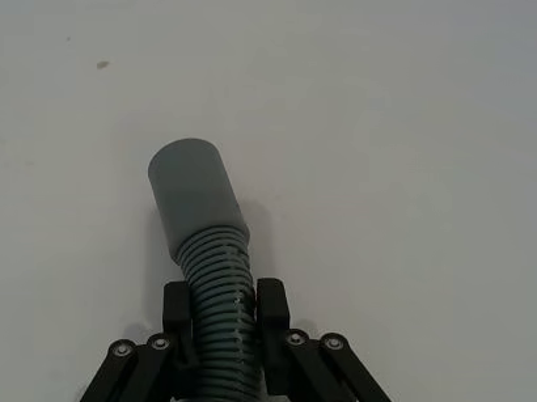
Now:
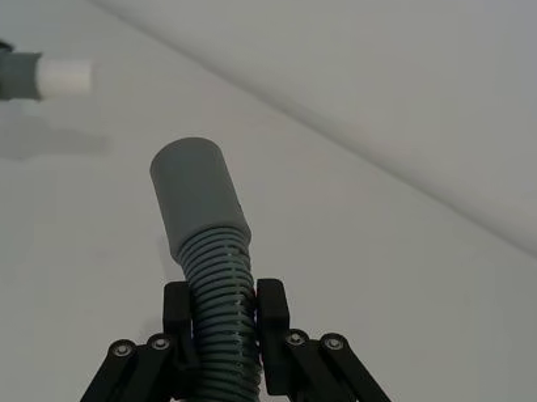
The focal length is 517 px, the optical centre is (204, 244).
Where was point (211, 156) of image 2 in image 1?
moved
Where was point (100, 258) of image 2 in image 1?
[2, 121]
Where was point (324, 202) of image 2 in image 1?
out of view
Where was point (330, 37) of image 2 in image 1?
out of view
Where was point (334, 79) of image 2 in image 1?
out of view
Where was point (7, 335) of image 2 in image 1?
out of view
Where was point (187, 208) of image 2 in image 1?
moved
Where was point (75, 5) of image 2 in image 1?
out of view
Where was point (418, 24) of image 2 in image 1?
out of view
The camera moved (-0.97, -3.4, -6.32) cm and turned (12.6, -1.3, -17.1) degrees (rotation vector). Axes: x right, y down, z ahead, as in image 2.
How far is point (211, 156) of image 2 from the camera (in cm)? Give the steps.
In image 1: it moved, so can't triangulate
Depth ≈ 17.8 cm
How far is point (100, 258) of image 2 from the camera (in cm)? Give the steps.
In image 1: (2, 121)
Lens distortion: small
Corrected for the turn = (2, 121) rotated by (-12.6, 1.3, 17.1) degrees = (49, 187)
Shift in y = 187 − 258 = -71 px
Pixels from centre = 187 − 244 = -57 px
Depth = (focal length × move down − pixels from centre × move ahead) ÷ shift = (517 × (-3.4) − (-57) × (-6.32)) ÷ (-71) = (-1757.8 − 360.24) ÷ (-71) = -2118.04 ÷ (-71) = 29.8 cm
